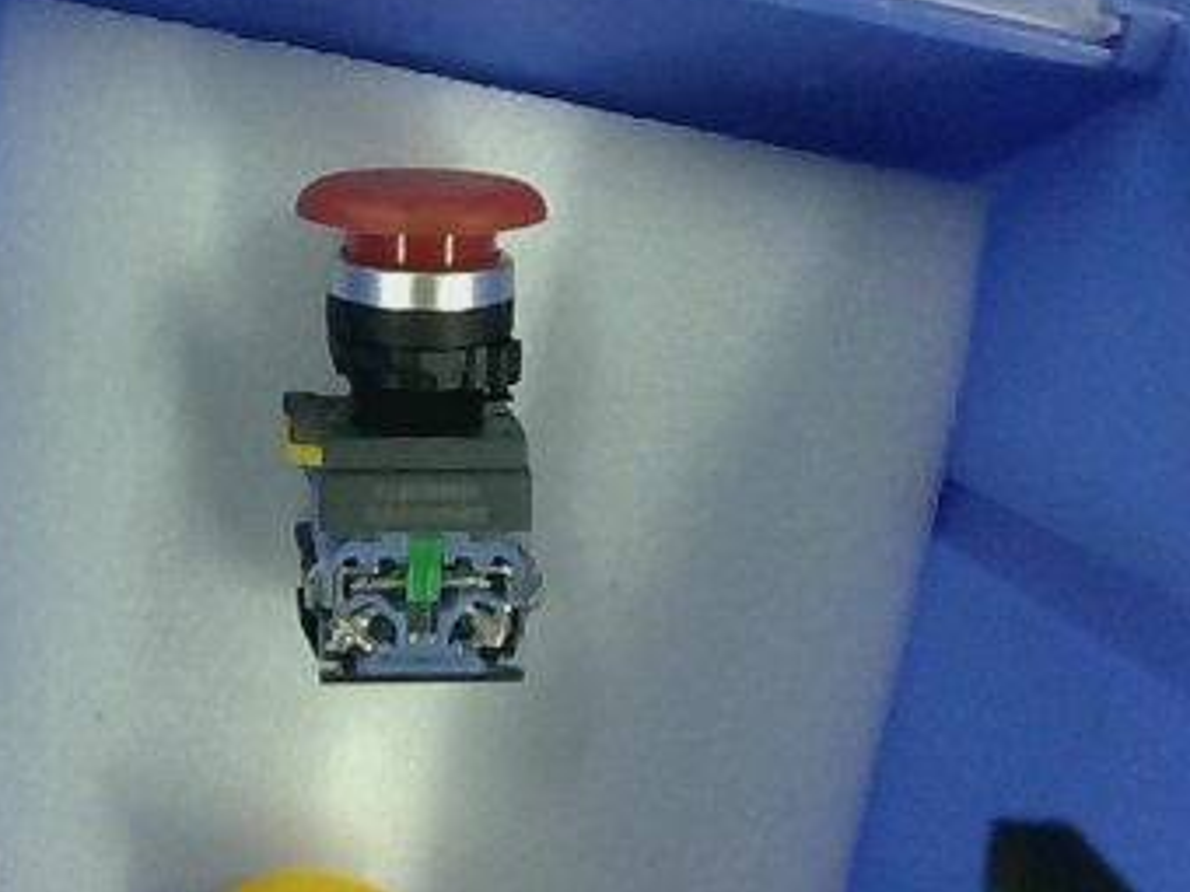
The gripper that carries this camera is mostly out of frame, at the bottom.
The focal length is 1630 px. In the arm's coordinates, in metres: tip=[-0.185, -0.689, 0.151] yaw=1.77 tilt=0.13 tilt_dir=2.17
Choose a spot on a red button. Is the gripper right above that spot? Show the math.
Red button: pixel (404, 218)
Spot straight below the gripper: (371, 621)
Error right in the image: about 0.005 m
Error up in the image: about 0.062 m
Image right, in the arm's axes = (cos(yaw), sin(yaw)) = (cos(1.77), sin(1.77)) = (-0.198, 0.980)
Image up, in the arm's axes = (-sin(yaw), cos(yaw)) = (-0.980, -0.198)
Move = error right * image right + error up * image up = 0.005 * (-0.198, 0.980) + 0.062 * (-0.980, -0.198) = (-0.062, -0.007) m
Target = tip + move = (-0.185, -0.689) + (-0.062, -0.007) = (-0.247, -0.696) m
Length of the move = sqrt((-0.062)^2 + (-0.007)^2) = 0.062 m
Lined up (within 0.02 m)? 0.062 >= 0.02, so no
